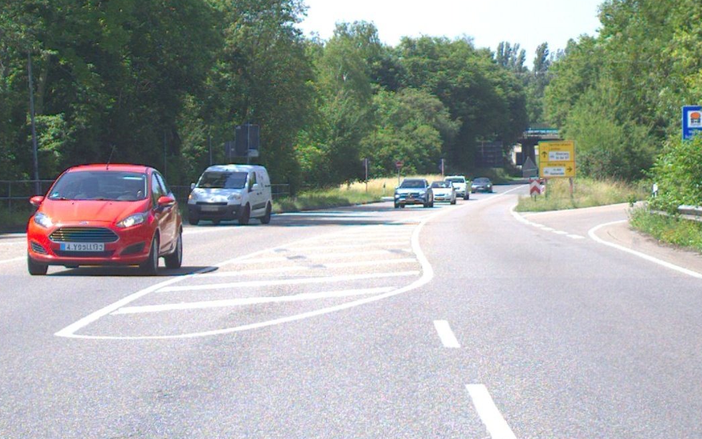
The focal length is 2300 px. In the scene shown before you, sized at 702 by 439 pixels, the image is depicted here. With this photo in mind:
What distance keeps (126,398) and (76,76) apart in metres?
62.8

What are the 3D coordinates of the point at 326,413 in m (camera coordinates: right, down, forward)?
(-0.15, 1.13, 13.47)

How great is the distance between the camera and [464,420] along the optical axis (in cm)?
1310

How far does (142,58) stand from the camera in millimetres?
77268

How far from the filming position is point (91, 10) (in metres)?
66.2

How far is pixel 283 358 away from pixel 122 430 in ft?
14.9

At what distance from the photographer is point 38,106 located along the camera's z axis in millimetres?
70692

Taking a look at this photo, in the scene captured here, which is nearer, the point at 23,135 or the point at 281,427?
the point at 281,427

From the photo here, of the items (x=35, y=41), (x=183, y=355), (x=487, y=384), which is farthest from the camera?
(x=35, y=41)

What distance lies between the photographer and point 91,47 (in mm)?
72106

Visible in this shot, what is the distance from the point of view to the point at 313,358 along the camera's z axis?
670 inches

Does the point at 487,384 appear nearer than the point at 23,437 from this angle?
No

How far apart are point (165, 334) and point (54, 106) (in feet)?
188

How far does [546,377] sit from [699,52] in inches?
1775

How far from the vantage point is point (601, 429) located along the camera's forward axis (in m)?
12.7

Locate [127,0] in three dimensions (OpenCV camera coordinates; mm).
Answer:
(-7177, -6976, 73442)

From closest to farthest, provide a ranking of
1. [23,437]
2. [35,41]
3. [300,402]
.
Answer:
[23,437], [300,402], [35,41]

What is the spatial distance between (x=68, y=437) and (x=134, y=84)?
65588 millimetres

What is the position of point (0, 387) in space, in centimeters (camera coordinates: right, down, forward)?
(-226, 107, 1480)

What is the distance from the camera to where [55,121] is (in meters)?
70.7

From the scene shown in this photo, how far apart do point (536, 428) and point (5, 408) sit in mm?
3168

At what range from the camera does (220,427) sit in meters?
12.6

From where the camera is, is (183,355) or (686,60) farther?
(686,60)
